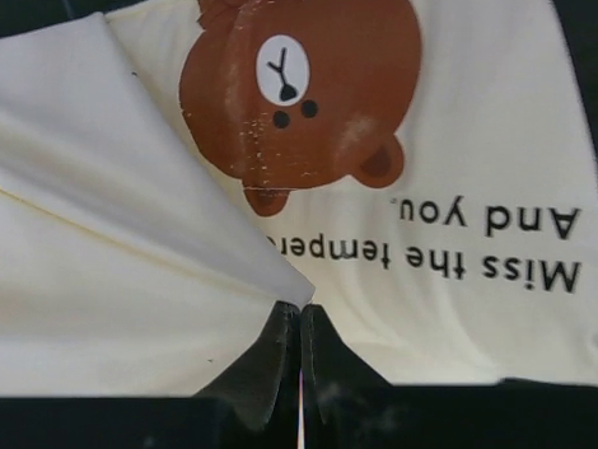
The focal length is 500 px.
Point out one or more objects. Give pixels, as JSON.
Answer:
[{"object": "pillowcase", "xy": [57, 271]}]

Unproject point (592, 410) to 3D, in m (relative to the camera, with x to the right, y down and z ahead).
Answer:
(0.020, 0.012, 0.032)

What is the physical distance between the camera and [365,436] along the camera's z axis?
0.103 feet

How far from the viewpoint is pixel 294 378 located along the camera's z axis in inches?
3.40

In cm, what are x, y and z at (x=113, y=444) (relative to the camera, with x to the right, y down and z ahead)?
(-1.2, 1.4, 3.1)

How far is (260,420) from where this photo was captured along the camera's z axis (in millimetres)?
42

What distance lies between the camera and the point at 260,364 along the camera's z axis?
0.298ft

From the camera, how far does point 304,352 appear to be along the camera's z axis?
98 mm

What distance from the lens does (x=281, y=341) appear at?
10.3 centimetres

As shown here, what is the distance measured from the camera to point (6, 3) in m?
0.31

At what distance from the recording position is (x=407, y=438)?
3.1 cm
